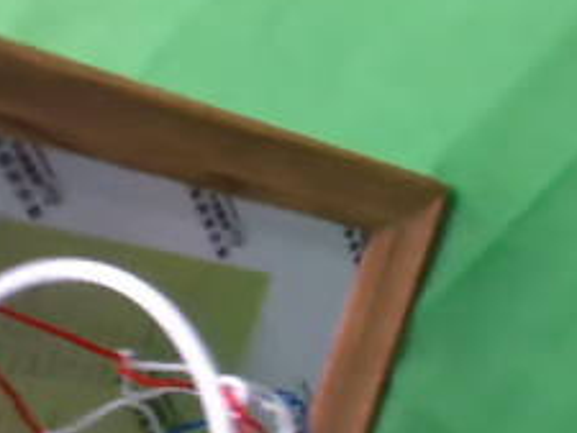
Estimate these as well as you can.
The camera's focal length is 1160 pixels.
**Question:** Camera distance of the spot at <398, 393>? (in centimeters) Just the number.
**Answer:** 52.5

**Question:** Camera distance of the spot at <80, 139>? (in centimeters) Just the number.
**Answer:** 41.0

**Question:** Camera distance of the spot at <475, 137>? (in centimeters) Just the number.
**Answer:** 51.6

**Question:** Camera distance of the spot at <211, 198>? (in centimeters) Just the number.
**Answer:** 45.2

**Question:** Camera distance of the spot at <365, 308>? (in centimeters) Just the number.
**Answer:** 51.0

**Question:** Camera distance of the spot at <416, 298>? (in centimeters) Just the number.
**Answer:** 52.3

